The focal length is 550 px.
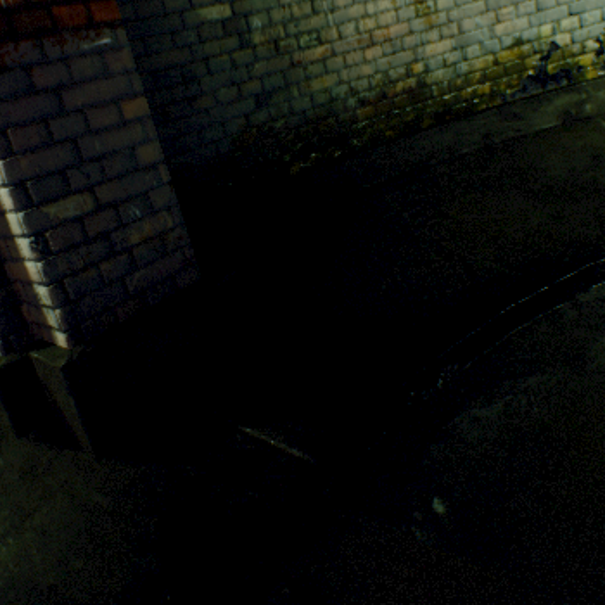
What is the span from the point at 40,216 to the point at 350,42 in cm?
253

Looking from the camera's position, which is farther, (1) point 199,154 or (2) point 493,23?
(2) point 493,23

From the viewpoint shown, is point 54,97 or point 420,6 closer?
point 54,97

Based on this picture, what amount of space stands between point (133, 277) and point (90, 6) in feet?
3.44

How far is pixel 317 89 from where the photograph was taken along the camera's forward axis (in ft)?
11.5

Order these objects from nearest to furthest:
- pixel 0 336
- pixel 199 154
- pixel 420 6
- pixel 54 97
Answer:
pixel 54 97 < pixel 0 336 < pixel 199 154 < pixel 420 6

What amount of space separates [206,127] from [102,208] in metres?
1.28

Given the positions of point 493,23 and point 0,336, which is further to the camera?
point 493,23

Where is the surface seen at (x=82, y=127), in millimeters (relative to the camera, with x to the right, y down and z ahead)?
(-825, -656, 1914)

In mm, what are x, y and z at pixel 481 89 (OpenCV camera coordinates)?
(1262, -1557, 4034)

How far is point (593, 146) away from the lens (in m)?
3.85

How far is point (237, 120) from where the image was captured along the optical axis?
10.5 ft

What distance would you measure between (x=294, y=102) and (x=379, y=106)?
667 mm

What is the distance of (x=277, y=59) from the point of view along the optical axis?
3304 millimetres

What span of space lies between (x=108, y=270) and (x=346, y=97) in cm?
226

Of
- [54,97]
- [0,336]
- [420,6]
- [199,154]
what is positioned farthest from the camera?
[420,6]

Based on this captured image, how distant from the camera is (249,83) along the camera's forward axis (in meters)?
3.21

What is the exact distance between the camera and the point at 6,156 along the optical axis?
5.66ft

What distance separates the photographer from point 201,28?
9.68 ft

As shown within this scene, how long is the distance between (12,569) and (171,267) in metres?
1.18

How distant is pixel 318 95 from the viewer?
352 centimetres

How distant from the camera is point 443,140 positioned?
3.92 m

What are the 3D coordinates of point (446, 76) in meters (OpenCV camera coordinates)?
(0.99, -1.61, 3.91)
